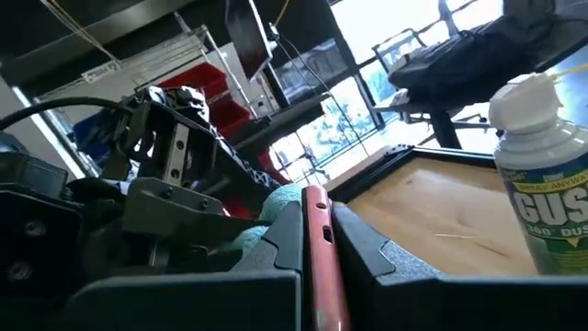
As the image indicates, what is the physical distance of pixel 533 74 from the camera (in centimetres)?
23.6

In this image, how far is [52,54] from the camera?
2.720 meters

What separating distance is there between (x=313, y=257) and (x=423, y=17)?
12.937ft

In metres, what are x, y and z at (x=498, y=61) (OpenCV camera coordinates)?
(0.739, -0.382, 1.064)

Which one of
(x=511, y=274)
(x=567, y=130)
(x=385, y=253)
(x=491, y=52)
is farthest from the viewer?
(x=491, y=52)

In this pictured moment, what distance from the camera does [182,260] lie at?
0.142 metres

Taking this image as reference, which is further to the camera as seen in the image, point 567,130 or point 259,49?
point 259,49

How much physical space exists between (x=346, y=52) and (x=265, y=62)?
2.980 m

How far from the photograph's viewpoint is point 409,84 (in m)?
1.371

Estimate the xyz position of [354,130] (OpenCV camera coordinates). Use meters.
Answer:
(0.784, -0.479, 3.879)

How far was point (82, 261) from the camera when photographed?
145 millimetres

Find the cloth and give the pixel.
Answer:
(282,199)

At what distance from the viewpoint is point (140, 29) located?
3.011 meters

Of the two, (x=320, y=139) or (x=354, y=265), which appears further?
(x=320, y=139)

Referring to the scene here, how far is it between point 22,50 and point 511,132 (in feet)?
12.255

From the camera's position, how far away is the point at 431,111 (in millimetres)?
1302

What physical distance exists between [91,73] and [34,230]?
3.203 meters

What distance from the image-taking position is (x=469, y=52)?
110.6cm
